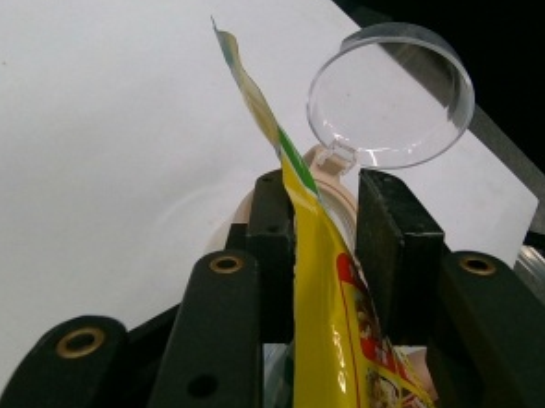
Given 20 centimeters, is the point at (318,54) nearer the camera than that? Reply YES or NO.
NO.
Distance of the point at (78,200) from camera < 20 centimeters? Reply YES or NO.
NO.
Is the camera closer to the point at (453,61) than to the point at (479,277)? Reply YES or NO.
NO.
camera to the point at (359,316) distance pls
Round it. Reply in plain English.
The point at (359,316) is at a depth of 9 centimeters.
